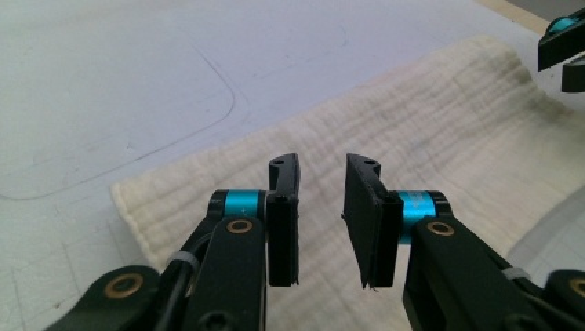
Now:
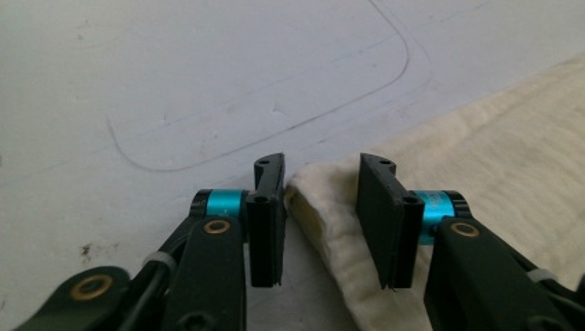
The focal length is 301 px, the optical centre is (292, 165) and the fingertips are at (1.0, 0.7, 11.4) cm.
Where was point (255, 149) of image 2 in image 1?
[110, 176]
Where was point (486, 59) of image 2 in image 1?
[288, 101]
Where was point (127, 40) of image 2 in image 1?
[4, 103]
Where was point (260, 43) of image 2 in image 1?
[121, 100]
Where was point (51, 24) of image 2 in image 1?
out of view
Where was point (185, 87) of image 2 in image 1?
[54, 136]
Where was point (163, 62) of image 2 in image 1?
[36, 119]
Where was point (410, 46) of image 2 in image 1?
[236, 95]
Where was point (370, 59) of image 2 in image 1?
[205, 107]
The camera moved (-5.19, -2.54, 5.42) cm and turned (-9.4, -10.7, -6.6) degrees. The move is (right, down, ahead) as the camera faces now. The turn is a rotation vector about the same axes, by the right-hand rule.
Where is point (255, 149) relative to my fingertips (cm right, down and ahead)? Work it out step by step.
Same point in image 1: (110, 176)
Lens distortion: small
With the camera's turn undone = (110, 176) rotated by (9.4, 10.7, 6.6) degrees = (181, 111)
Shift in x = 181 - 255 = -74 px
Pixels from centre = 181 - 292 = -111 px
Depth = (focal length * move right - pixels from centre * move ahead) / shift = (301 * (-5.19) - (-111) * 5.42) / (-74) = (-1562.19 - (-601.62)) / (-74) = -960.57 / (-74) = 13.0 cm
Right of the camera = (x - centre x) * depth / focal length = (255 - 292) * 13.0 / 301 = -1.6 cm
Down from the camera = (y - centre y) * depth / focal length = (149 - 165) * 13.0 / 301 = -0.7 cm
From the fingertips = (right, down, depth) - fingertips = (-1.6, -0.7, 13.0) - (1.0, 0.7, 11.4) = (-2.6, -1.4, 1.6) cm
Between the fingers? no
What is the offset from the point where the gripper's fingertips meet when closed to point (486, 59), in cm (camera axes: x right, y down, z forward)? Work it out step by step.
Same point in image 1: (288, 101)
Lens distortion: small
With the camera's turn undone = (288, 101) rotated by (9.4, 10.7, 6.6) degrees = (357, 49)
Shift in x = 357 - 486 = -129 px
Pixels from centre = 357 - 292 = 65 px
Depth = (focal length * move right - pixels from centre * move ahead) / shift = (301 * (-5.19) - 65 * 5.42) / (-129) = (-1562.19 - 352.3) / (-129) = -1914.49 / (-129) = 14.8 cm
Right of the camera = (x - centre x) * depth / focal length = (486 - 292) * 14.8 / 301 = 9.5 cm
Down from the camera = (y - centre y) * depth / focal length = (59 - 165) * 14.8 / 301 = -5.2 cm
From the fingertips = (right, down, depth) - fingertips = (9.5, -5.2, 14.8) - (1.0, 0.7, 11.4) = (8.5, -5.9, 3.4) cm
Between the fingers? no
